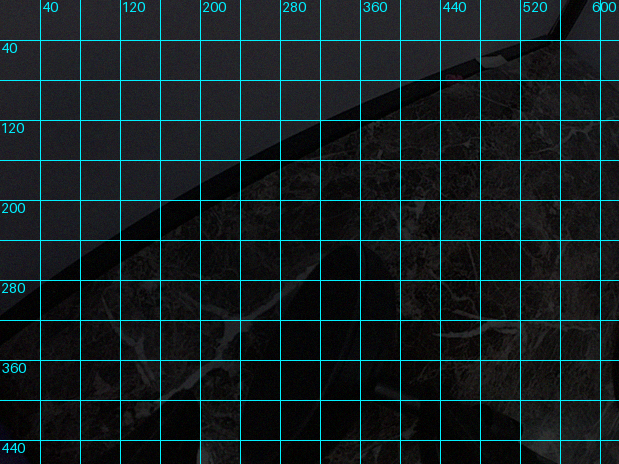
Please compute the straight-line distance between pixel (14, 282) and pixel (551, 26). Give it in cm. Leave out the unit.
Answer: 91.8
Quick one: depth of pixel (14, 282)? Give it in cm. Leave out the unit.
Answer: 19.1
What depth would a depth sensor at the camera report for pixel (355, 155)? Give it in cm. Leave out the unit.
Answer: 26.5
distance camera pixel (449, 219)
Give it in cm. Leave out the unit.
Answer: 24.3
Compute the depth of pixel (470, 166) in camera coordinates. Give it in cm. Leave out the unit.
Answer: 26.7
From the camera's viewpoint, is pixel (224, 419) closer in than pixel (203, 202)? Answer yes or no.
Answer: yes
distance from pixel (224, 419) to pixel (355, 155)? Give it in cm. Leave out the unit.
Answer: 21.8
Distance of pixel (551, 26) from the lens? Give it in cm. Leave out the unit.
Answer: 45.5
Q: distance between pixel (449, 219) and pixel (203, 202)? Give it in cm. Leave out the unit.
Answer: 19.2
